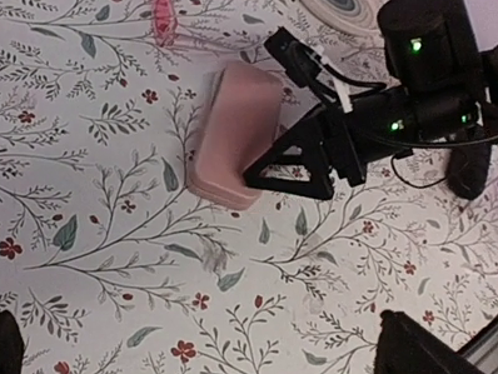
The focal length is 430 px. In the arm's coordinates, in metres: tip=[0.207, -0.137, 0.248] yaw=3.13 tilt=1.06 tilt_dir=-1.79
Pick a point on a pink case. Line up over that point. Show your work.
Pink case: at (242, 119)
Spot straight below the gripper: (89, 358)
Offset right in the image ≈ 0.121 m
Offset up in the image ≈ 0.225 m
Image right, in the arm's axes = (cos(yaw), sin(yaw)) = (cos(3.13), sin(3.13)) = (-1.000, 0.012)
Image up, in the arm's axes = (-sin(yaw), cos(yaw)) = (-0.012, -1.000)
Move = offset right · image right + offset up · image up = 0.121 · (-1.000, 0.012) + 0.225 · (-0.012, -1.000) = (-0.124, -0.224) m
Target = tip + move = (0.207, -0.137) + (-0.124, -0.224) = (0.083, -0.361) m
Distance to move = √((-0.124)² + (-0.224)²) = 0.256 m
Lined up before moving (within 0.02 m)? 0.256 ≥ 0.02, so no
